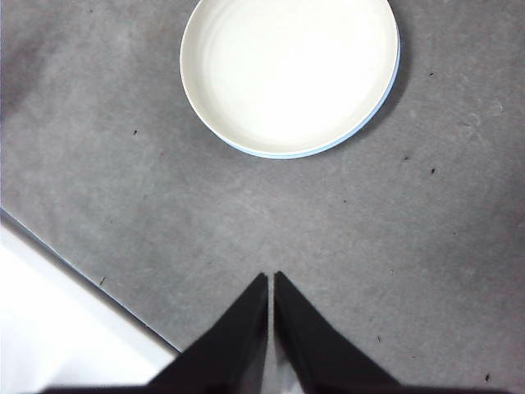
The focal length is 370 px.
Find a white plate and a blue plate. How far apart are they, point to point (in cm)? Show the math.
White plate: at (289, 73), depth ≈ 36.6 cm
Blue plate: at (390, 80), depth ≈ 31.7 cm
Gap across the image ≈ 8.6 cm
Depth gap = 36.6 - 31.7 = 4.9 cm
Distance = √(gap across the image² + depth gap²) = √(8.6² + 4.9²) = 9.9 cm
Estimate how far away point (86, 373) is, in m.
0.352
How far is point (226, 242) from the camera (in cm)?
35.0
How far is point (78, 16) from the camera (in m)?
0.458
